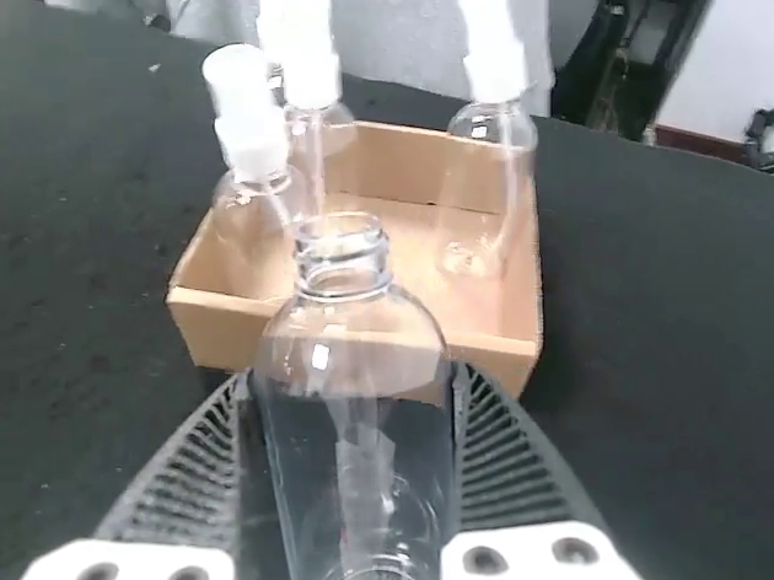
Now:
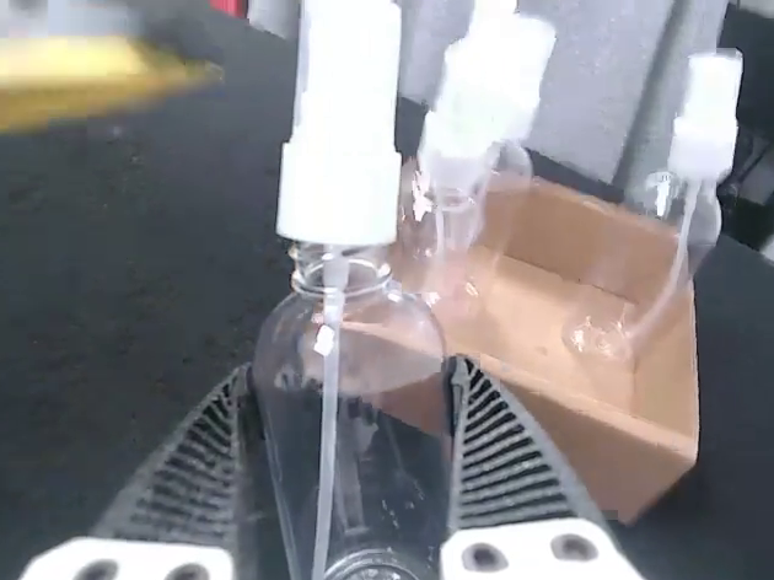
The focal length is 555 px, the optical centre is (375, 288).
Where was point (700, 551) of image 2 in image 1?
[573, 424]
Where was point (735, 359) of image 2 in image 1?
[592, 242]
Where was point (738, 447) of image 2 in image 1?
[600, 323]
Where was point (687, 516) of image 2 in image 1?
[559, 397]
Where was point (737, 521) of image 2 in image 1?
[603, 390]
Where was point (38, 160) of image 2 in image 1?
out of view
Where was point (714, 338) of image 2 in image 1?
[572, 227]
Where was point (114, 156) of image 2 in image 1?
out of view
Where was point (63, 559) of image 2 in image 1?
on the gripper
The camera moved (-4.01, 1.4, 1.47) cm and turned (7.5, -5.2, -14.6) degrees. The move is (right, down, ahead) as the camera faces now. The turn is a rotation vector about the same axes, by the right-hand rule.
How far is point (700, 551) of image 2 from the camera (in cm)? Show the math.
Match in image 1: (573, 424)
Lens distortion: small
Corrected for the turn = (573, 424) rotated by (-7.5, 5.2, 14.6) degrees = (588, 567)
Parallax in x = 588 − 700 = -112 px
Pixels from centre = 588 − 375 = 213 px
Depth = (focal length × move right − pixels from centre × move ahead) / parallax = (555 × (-4.01) − 213 × 1.47) / (-112) = (-2225.55 − 313.11) / (-112) = -2538.66 / (-112) = 22.7 cm
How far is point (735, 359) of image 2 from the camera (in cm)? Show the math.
Match in image 1: (592, 242)
Lens distortion: small
Corrected for the turn = (592, 242) rotated by (-7.5, 5.2, 14.6) degrees = (648, 379)
Parallax in x = 648 − 735 = -87 px
Pixels from centre = 648 − 375 = 273 px
Depth = (focal length × move right − pixels from centre × move ahead) / parallax = (555 × (-4.01) − 273 × 1.47) / (-87) = (-2225.55 − 401.31) / (-87) = -2626.86 / (-87) = 30.2 cm
